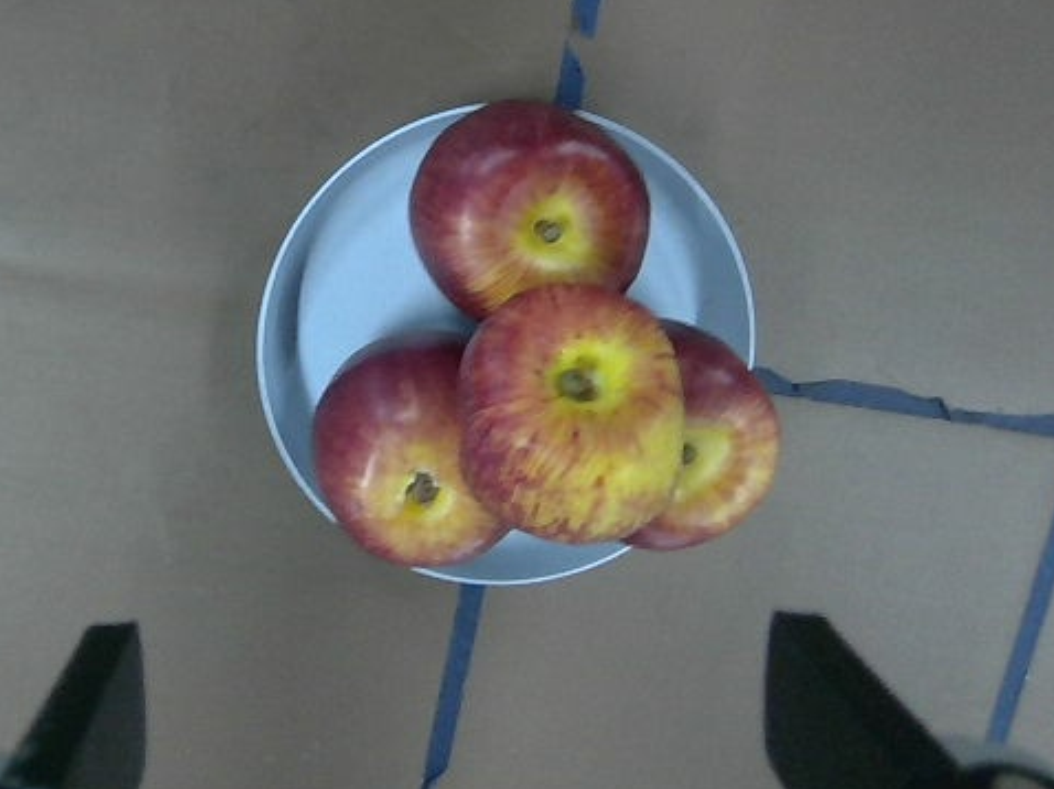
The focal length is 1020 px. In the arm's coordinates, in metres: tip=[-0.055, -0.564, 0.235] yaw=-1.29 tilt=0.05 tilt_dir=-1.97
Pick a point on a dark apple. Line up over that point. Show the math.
Dark apple: pixel (528, 197)
Where the gripper would land: (391, 386)
Error right in the picture ≈ 0.043 m
Error up in the picture ≈ 0.062 m
Picture right, in the arm's axes = (cos(yaw), sin(yaw)) = (cos(-1.29), sin(-1.29)) = (0.277, -0.961)
Picture up, in the arm's axes = (-sin(yaw), cos(yaw)) = (0.961, 0.277)
Move = error right × picture right + error up × picture up = 0.043 × (0.277, -0.961) + 0.062 × (0.961, 0.277) = (0.071, -0.024) m
Target = tip + move = (-0.055, -0.564) + (0.071, -0.024) = (0.016, -0.588) m
Length of the move = √(0.071² + (-0.024)²) = 0.075 m
Lined up to begin with (within 0.02 m)? 0.075 ≥ 0.02, so no
